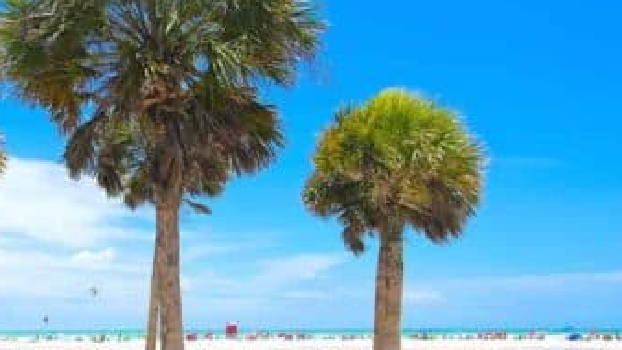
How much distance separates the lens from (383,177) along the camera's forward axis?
13.1 metres

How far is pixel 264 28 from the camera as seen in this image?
9.46 meters

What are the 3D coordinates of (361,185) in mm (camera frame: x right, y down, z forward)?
(774, 162, 14342)

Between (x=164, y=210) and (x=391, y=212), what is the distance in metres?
4.64

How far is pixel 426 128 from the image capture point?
13.2 metres

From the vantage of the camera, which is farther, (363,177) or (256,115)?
(363,177)

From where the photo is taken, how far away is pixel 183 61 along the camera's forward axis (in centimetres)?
924

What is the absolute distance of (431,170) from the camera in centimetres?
1278

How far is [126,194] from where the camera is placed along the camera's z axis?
52.5 ft

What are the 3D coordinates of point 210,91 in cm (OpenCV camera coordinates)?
(-106, -89, 935)

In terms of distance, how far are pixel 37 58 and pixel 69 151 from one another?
3.84 ft

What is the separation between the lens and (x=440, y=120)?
13.5 metres

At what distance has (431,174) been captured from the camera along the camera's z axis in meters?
12.8

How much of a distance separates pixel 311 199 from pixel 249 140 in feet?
16.6

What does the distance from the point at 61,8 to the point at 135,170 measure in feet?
20.9

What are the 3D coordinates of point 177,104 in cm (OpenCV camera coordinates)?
(-138, -74, 914)

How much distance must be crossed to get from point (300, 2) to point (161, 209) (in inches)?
105

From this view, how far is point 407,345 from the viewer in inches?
2916

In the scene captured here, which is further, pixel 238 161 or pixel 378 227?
pixel 378 227

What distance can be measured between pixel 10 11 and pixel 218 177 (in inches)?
175

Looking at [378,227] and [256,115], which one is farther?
[378,227]
